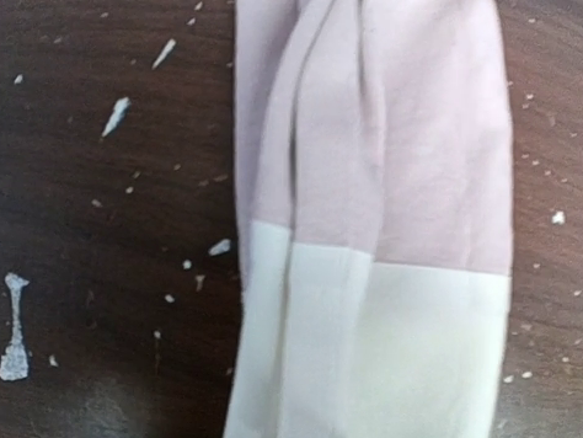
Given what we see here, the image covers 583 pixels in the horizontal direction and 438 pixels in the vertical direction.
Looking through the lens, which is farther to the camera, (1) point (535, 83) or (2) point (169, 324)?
(1) point (535, 83)

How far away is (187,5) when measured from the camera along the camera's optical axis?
11.0 cm

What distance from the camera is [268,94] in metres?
0.110

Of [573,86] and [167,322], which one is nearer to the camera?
[167,322]

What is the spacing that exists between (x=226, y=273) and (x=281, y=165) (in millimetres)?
31

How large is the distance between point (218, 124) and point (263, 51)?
0.084ft

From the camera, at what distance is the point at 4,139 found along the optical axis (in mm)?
100

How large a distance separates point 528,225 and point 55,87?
0.494 feet

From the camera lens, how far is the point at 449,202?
0.115 m

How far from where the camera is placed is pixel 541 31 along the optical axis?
128 mm

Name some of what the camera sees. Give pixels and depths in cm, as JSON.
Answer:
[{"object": "underwear", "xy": [410, 172], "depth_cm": 11.4}]

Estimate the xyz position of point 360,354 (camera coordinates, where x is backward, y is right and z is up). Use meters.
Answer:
(-0.107, 0.019, -0.037)

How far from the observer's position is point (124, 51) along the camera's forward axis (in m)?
0.107

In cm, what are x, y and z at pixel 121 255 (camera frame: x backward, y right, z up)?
(-10.2, -4.5, -0.9)

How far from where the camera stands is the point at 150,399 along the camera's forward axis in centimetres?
10.0

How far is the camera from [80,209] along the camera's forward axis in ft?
0.333

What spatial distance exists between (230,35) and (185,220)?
0.055m
